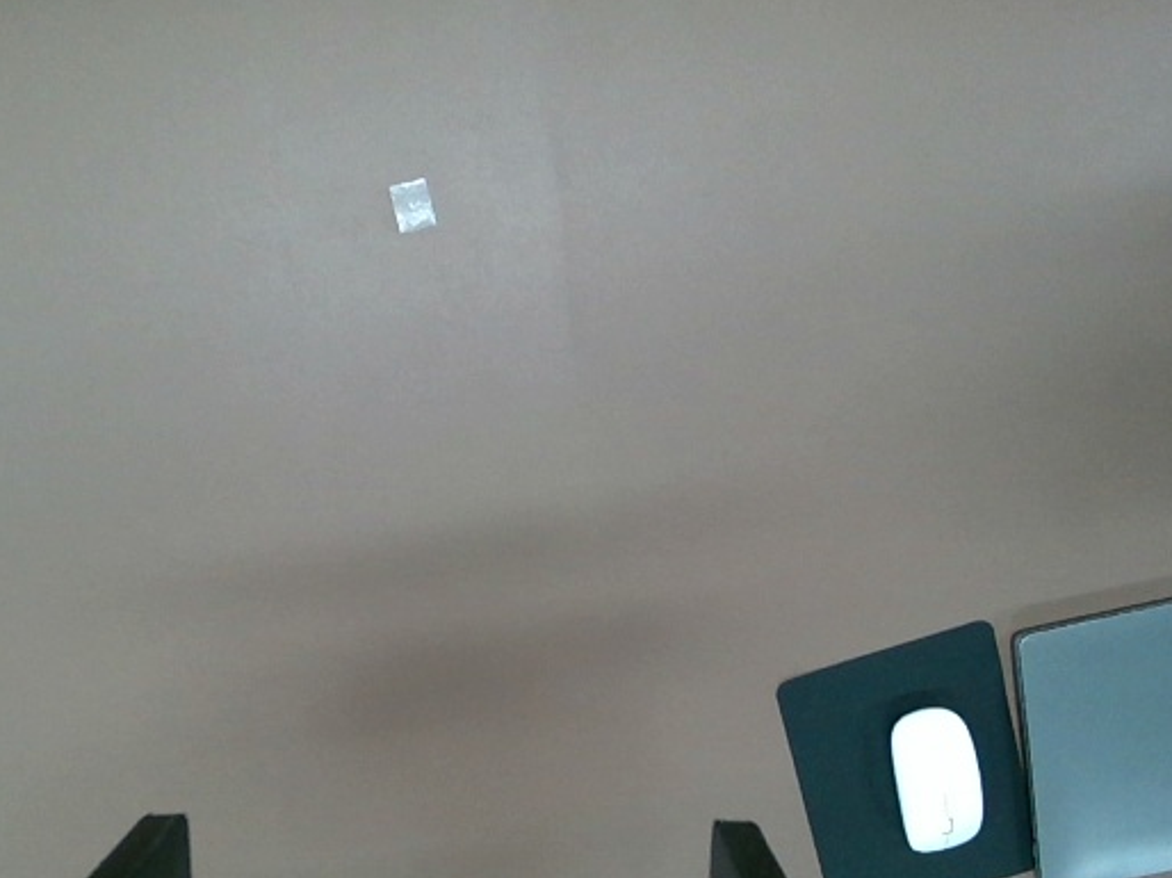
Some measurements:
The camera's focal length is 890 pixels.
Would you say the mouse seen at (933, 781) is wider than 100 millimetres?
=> no
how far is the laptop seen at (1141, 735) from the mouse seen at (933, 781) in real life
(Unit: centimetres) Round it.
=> 16
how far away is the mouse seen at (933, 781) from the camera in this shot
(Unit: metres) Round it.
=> 0.63
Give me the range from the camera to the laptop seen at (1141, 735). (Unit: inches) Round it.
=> 25
